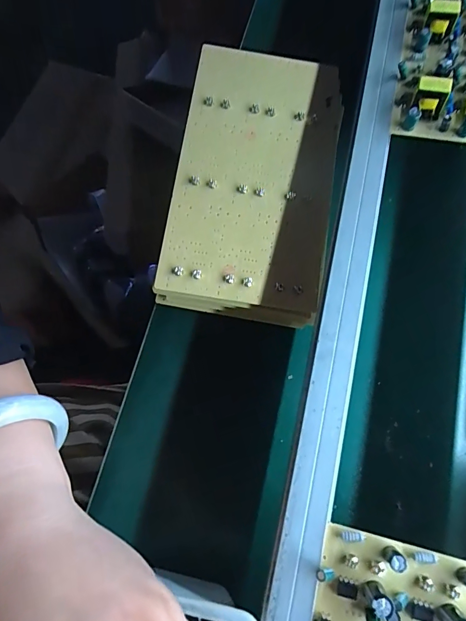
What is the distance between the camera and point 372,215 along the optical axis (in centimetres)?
24.6

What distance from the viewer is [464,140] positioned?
0.259m

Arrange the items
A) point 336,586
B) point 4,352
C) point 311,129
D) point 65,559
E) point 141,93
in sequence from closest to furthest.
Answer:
point 65,559 → point 336,586 → point 4,352 → point 311,129 → point 141,93

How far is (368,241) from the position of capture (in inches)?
9.47

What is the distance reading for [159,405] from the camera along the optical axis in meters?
0.268

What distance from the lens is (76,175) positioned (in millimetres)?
991

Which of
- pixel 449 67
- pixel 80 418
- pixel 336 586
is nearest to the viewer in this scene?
pixel 336 586

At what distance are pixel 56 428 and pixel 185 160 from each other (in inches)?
8.04

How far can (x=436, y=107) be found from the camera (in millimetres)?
258

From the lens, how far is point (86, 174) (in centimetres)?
95.2

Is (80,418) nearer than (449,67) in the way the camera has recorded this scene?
No

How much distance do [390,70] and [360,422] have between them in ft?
0.844

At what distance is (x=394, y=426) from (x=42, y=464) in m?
0.225

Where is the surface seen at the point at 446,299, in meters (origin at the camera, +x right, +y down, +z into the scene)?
(0.174, -0.009, 0.313)

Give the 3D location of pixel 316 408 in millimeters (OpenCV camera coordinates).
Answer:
(46, 54, 212)

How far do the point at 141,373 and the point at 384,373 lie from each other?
17.9 centimetres

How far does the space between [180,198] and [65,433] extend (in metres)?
0.172

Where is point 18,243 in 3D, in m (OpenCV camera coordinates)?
(-0.477, -0.149, 0.850)

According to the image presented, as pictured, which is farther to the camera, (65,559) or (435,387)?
(435,387)

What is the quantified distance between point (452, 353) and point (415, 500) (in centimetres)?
11.3

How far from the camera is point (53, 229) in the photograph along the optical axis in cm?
88.6

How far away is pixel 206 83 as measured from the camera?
30.5 centimetres

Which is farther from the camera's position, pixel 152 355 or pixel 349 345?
pixel 152 355
